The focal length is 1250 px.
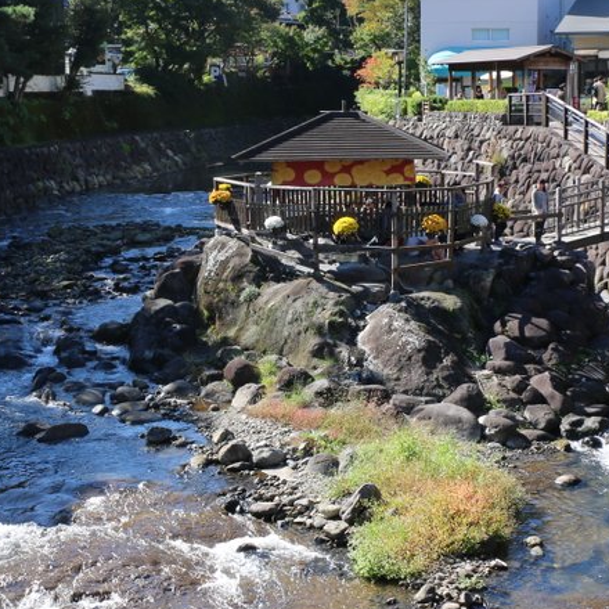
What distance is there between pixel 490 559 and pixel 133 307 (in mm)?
15949

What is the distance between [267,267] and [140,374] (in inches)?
136

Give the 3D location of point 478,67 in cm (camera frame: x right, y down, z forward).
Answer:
(720, -983, 5264)

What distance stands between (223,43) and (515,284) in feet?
149

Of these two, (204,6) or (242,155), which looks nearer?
(242,155)

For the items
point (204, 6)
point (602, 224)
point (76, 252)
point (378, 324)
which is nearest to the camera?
point (378, 324)

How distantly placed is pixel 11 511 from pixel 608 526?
865 centimetres

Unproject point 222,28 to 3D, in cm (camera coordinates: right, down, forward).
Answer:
(-442, -1477, 6760)

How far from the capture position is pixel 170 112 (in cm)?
6808

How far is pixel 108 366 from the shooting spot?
84.3 ft

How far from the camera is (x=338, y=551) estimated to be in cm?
1677

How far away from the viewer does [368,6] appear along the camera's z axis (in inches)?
2859

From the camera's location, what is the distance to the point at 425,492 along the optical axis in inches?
682

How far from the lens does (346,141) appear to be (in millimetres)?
27041

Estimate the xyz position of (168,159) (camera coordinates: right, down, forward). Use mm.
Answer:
(-6964, -7371, 64048)

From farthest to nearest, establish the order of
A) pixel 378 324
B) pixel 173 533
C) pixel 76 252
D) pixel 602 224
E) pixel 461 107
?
pixel 461 107
pixel 76 252
pixel 602 224
pixel 378 324
pixel 173 533

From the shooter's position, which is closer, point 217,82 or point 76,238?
point 76,238

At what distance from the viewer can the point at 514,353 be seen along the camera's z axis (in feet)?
77.5

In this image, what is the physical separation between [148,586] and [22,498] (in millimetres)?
3828

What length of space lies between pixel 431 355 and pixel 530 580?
7.20 metres

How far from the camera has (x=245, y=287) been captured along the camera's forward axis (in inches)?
1013

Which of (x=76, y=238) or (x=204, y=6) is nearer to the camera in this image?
(x=76, y=238)

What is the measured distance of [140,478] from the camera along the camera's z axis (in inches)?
772
